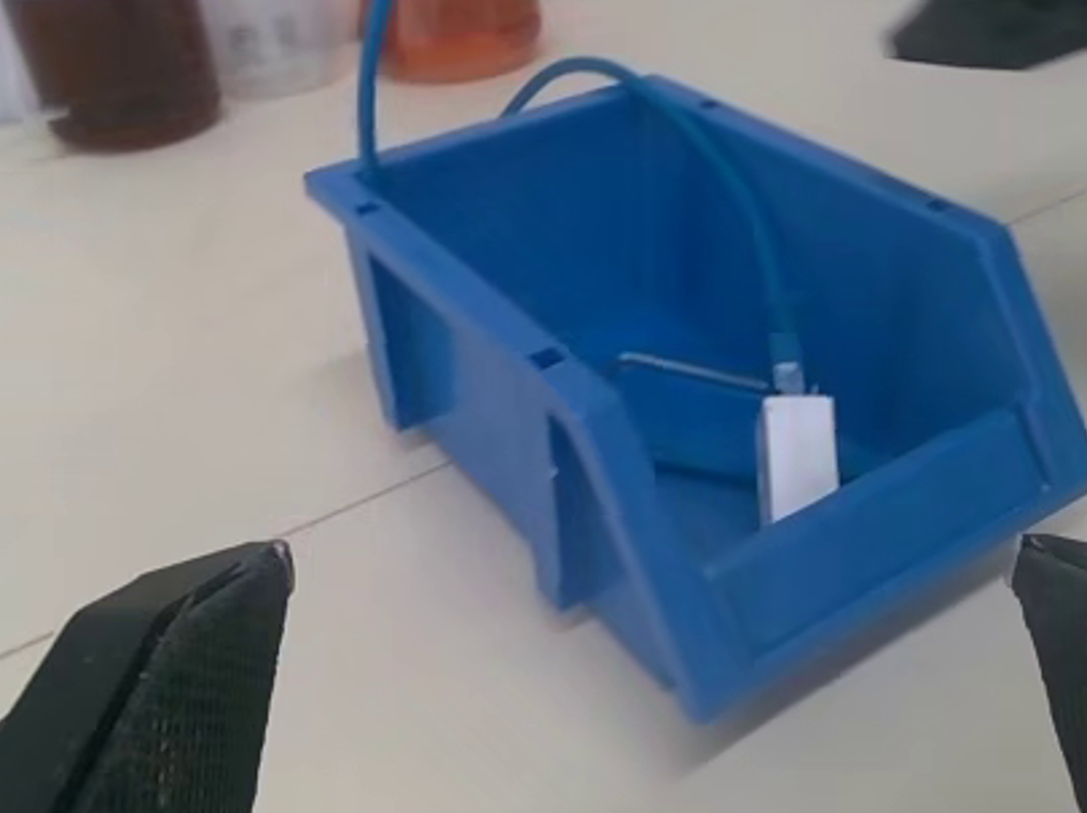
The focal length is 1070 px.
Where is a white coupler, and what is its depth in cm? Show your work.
Position in the image: (801, 460)
Edge pixels: (761, 460), (836, 457)
Size in the image = √((836 − 761)² + (460 − 457)²) = 75 px
Real size ≈ 2.0 cm
Distance = focal length × real size / size in the image = 1070 × 2.0 / 75 = 28.5 cm
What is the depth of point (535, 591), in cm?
30.2
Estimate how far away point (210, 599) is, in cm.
8.4
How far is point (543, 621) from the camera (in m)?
0.294
